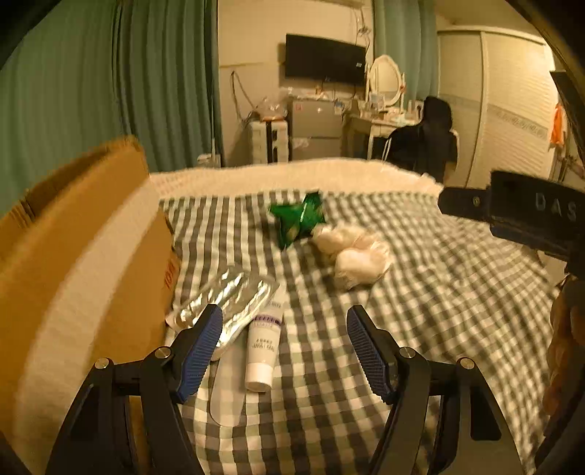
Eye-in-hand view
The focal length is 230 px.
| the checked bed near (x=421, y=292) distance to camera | 20.8 cm. |
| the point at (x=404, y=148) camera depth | 126.2 cm. |
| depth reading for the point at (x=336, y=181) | 39.0 cm. |
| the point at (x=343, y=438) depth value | 10.6 cm. |
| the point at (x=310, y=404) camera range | 13.5 cm. |
